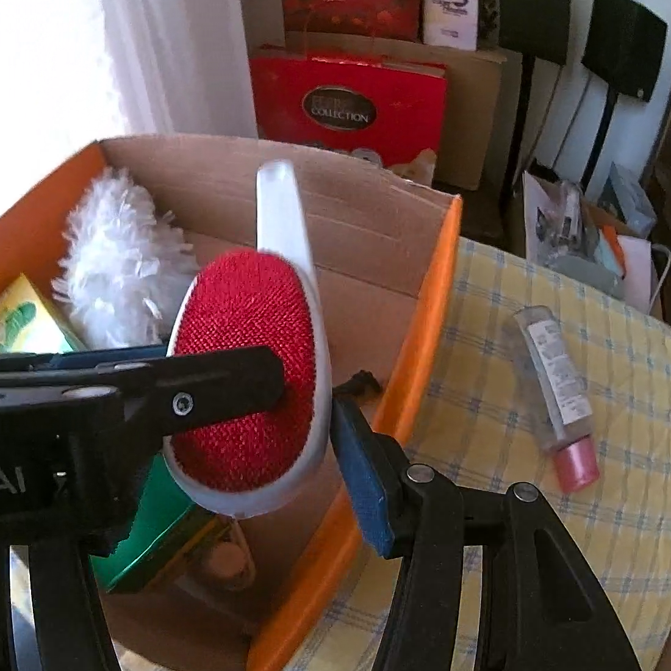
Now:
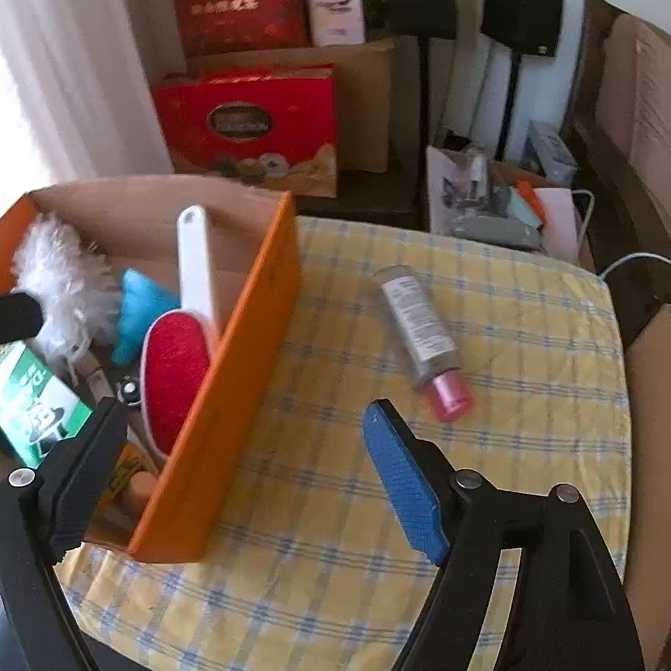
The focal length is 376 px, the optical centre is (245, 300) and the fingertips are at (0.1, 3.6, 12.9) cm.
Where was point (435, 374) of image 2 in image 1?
[572, 441]
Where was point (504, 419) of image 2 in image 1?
[612, 491]
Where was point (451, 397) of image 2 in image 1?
[583, 469]
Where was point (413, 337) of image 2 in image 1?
[557, 394]
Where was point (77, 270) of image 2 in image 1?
[150, 245]
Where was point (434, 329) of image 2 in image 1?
[576, 387]
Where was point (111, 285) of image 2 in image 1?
[191, 268]
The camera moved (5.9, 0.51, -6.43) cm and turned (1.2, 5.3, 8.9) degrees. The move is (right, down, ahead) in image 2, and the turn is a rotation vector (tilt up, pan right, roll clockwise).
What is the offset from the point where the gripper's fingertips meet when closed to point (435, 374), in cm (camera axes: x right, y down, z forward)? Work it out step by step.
Same point in image 1: (572, 441)
Lens distortion: too large to triangulate
Depth by eye: about 22.2 cm
Right of the camera: about 12.6 cm
Down from the camera: about 4.9 cm
Offset = (right, down, depth) - fingertips = (12.6, 4.9, 22.2) - (0.1, 3.6, 12.9) = (12.5, 1.3, 9.3) cm
If I closed now, would that point be between the fingertips? no
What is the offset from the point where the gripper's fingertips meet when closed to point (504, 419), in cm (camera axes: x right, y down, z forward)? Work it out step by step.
Same point in image 1: (612, 491)
Lens distortion: too large to triangulate
Depth by eye: about 21.3 cm
Right of the camera: about 18.6 cm
Down from the camera: about 8.6 cm
Offset = (right, down, depth) - fingertips = (18.6, 8.6, 21.3) - (0.1, 3.6, 12.9) = (18.5, 5.0, 8.4) cm
If I closed now, would that point be between the fingertips? no
